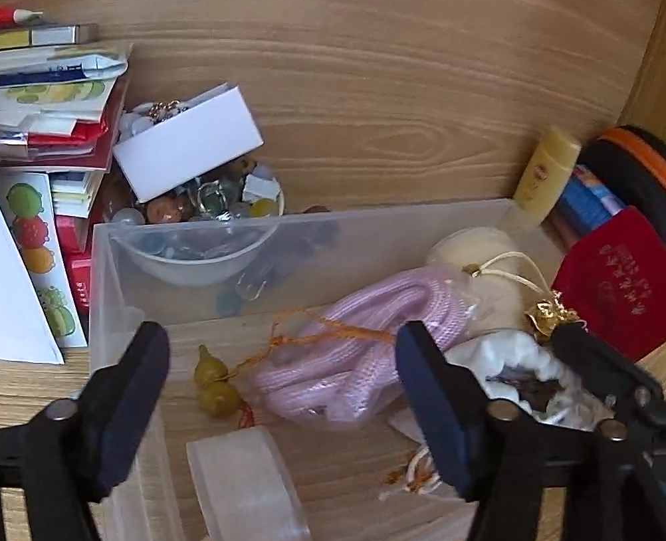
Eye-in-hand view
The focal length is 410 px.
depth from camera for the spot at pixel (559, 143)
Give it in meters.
0.317
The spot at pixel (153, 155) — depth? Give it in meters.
0.181
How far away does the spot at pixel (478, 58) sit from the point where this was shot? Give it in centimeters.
27.9
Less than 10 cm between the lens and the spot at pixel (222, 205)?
No.
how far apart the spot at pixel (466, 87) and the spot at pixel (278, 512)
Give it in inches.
12.4
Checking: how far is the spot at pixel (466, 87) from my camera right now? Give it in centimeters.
29.6
